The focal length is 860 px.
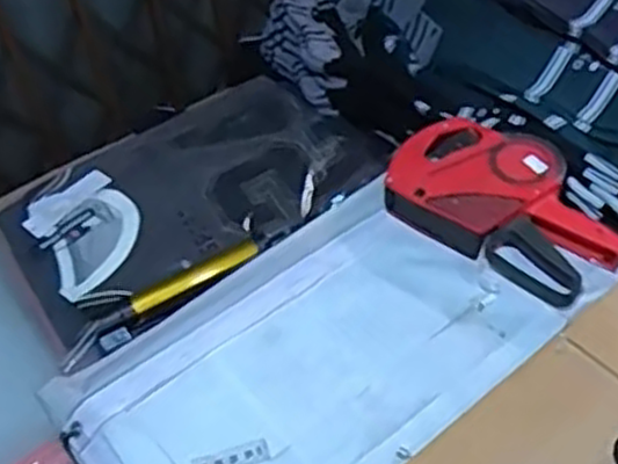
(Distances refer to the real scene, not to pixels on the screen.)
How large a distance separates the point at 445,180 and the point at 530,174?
0.08 m

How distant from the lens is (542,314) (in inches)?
29.28

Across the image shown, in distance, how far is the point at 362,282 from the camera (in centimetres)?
78.9

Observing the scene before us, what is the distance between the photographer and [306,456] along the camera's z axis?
675 millimetres

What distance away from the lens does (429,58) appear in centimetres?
111.2

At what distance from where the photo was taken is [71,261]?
0.90 metres

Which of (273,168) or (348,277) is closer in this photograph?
(348,277)

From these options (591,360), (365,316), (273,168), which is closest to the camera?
(591,360)

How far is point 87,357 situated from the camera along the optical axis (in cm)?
79.7

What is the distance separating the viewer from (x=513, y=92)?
1029 mm

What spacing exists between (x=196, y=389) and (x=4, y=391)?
0.23 m

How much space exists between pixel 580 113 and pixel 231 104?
418mm

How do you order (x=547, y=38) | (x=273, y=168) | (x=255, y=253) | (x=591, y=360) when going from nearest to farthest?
(x=591, y=360), (x=255, y=253), (x=273, y=168), (x=547, y=38)

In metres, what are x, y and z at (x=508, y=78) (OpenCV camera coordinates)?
(0.242, -0.187, 1.043)

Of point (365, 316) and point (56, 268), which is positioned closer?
point (365, 316)

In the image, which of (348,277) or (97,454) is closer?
(97,454)

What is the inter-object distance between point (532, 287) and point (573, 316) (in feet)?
0.15

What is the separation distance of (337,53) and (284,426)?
0.50 metres

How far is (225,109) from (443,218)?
38.2 cm

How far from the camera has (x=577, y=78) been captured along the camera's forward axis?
103.5 centimetres

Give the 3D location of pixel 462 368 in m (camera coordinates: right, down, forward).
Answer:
(0.128, 0.114, 0.720)

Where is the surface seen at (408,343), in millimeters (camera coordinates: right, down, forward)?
(86, 96, 739)

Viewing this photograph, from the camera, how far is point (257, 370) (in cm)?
72.0
